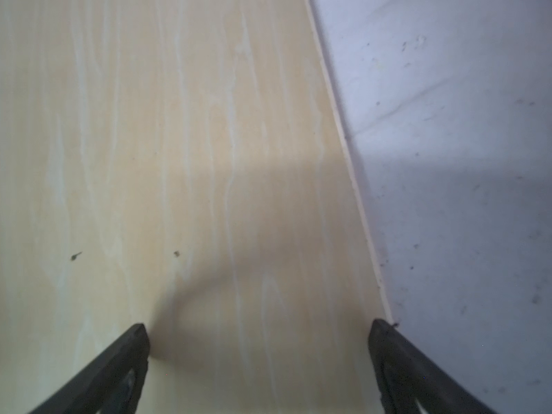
Input: How far back from the lens is the board at (179, 144)? Roughly is fine. Don't guess: give 'can't see it' if it isn't shown.
Output: 10cm
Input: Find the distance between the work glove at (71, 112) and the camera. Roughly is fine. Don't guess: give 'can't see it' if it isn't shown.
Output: can't see it
Input: Let me know the depth of the point at (190, 291). Roughly is fine.
Output: 10cm
